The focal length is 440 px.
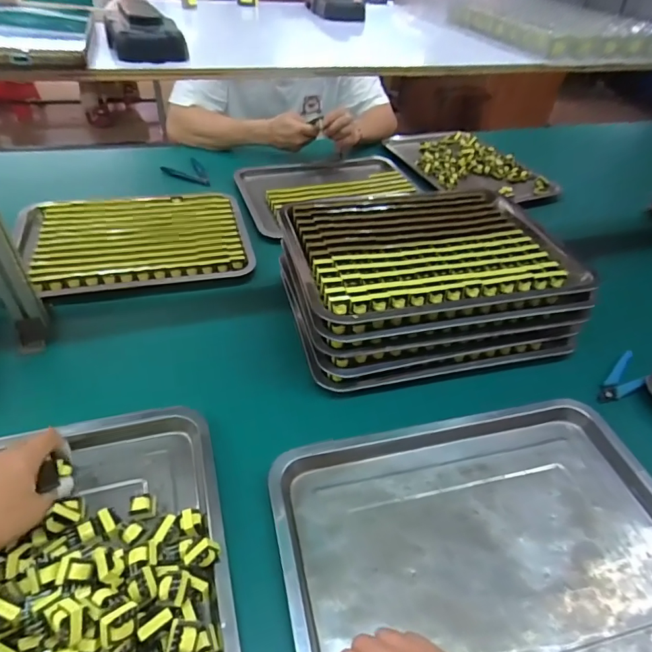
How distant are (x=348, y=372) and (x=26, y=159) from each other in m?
0.958

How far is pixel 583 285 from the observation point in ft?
1.964

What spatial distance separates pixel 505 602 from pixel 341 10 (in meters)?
0.643

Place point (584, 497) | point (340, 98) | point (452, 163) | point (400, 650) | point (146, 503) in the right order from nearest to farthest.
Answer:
point (400, 650), point (146, 503), point (584, 497), point (452, 163), point (340, 98)

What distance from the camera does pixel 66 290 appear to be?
68.2 centimetres

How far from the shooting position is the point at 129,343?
2.372 feet

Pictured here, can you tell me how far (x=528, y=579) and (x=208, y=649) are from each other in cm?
28.2

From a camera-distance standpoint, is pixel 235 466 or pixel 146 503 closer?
pixel 146 503

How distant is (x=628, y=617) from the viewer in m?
0.386

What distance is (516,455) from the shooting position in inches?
20.36

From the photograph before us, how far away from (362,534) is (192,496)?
173 mm

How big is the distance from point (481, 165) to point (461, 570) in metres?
1.014

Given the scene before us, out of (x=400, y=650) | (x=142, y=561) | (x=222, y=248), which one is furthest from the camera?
(x=222, y=248)

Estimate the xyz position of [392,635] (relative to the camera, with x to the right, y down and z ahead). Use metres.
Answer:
(0.052, 0.238, 0.340)

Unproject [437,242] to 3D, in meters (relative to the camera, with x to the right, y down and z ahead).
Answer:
(0.158, -0.118, 0.627)

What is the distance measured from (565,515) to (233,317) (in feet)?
1.843

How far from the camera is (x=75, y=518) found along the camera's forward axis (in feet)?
1.307

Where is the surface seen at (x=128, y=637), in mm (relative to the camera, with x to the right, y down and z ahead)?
(-141, 223, 316)

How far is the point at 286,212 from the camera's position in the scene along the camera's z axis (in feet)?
2.230

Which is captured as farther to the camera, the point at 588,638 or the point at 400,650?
the point at 588,638

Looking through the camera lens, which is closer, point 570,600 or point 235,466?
point 570,600

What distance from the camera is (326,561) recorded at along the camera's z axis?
409 millimetres

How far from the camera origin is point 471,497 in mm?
460
